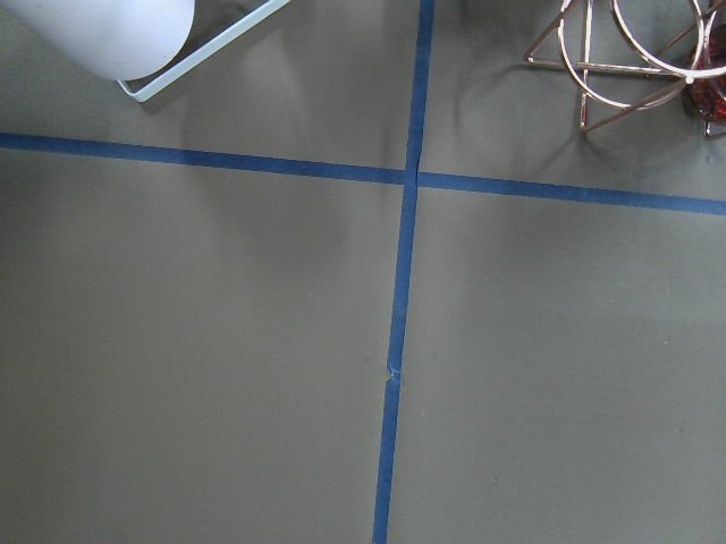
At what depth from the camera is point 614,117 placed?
360mm

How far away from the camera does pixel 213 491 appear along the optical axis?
0.36m

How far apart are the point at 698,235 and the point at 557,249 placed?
101 millimetres

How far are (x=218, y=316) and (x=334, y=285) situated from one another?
81 millimetres

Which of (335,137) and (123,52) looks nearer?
(123,52)

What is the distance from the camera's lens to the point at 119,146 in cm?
34.8

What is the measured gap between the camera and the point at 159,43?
0.26m

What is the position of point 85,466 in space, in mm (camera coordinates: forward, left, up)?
(357, 188, -130)

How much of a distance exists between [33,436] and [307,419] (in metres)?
0.18

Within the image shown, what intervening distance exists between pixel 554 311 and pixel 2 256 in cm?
37.3

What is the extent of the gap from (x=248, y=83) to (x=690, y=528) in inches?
17.34

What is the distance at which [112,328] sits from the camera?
353 millimetres

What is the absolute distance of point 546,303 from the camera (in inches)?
14.40

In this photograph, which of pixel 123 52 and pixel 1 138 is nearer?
pixel 123 52

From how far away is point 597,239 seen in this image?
36.5 centimetres

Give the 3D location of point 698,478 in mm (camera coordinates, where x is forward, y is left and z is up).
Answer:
(376, -240, -146)

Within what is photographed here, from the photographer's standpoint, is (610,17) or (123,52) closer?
(123,52)

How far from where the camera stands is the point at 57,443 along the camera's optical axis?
1.165 ft

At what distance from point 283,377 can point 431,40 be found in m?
0.25

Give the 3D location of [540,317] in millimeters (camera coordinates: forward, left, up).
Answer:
(366, -123, -30)

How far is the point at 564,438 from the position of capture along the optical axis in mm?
370
